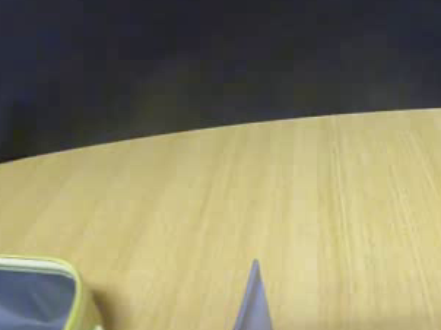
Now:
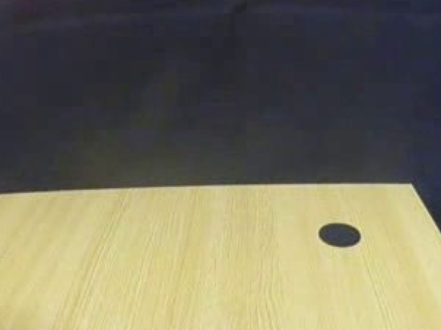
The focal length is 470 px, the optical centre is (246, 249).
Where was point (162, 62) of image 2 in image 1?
out of view
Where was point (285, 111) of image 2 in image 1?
out of view
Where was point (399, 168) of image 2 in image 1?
out of view
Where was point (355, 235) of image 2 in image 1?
out of view
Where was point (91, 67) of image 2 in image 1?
out of view
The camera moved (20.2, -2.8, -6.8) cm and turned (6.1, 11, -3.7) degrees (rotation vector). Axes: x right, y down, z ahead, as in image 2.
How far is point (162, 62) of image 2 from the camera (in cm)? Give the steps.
In image 1: out of view, so can't triangulate
Estimated depth ≈ 55.2 cm
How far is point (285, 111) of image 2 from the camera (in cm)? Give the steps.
In image 1: out of view, so can't triangulate
Estimated depth ≈ 62.0 cm
